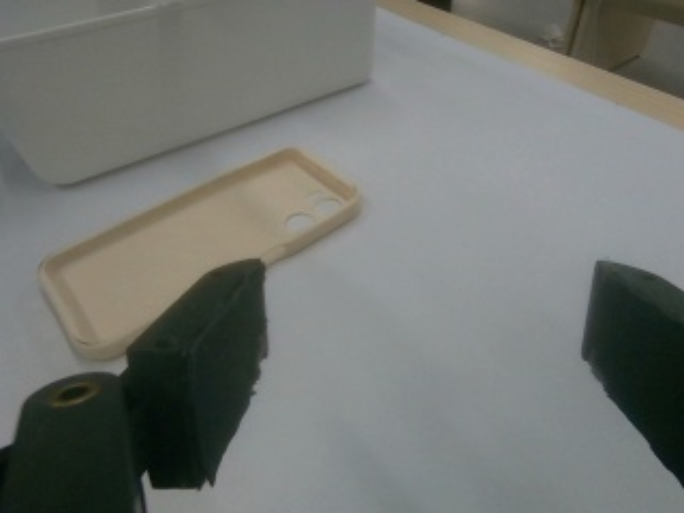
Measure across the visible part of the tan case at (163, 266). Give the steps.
Actual span ~ 16.9 cm
Opposite edges: (57, 319), (340, 178)
Span in the image = sqrt((340 - 57)**2 + (319 - 178)**2) = 316 px
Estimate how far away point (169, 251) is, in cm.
26.1
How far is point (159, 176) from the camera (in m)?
0.311
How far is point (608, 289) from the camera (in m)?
0.085
